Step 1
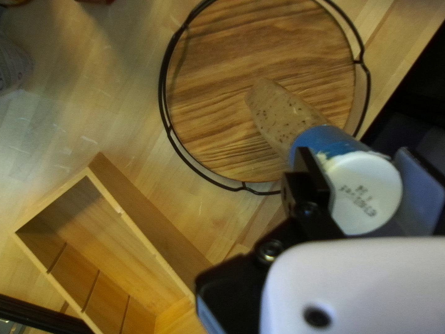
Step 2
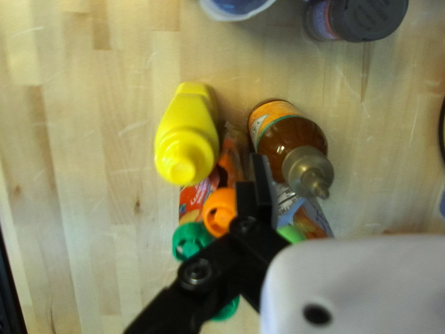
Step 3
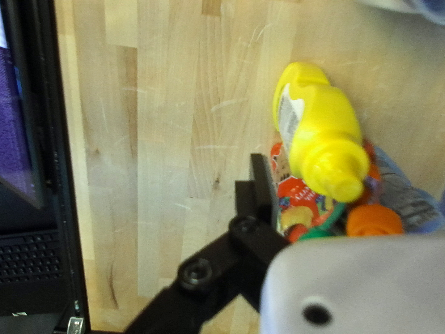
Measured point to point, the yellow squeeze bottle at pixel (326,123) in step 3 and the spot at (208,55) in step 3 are fourteen centimetres apart.
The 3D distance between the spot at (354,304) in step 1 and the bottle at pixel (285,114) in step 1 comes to sixteen centimetres.
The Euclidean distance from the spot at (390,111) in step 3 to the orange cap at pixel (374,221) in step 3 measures seventeen centimetres.
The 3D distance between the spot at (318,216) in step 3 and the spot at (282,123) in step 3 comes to eight centimetres.
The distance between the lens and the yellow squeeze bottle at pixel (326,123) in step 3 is twenty-one centimetres.
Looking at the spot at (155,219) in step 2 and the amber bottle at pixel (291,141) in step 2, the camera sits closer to the amber bottle at pixel (291,141) in step 2.
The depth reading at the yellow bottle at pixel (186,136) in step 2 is twenty-two centimetres.
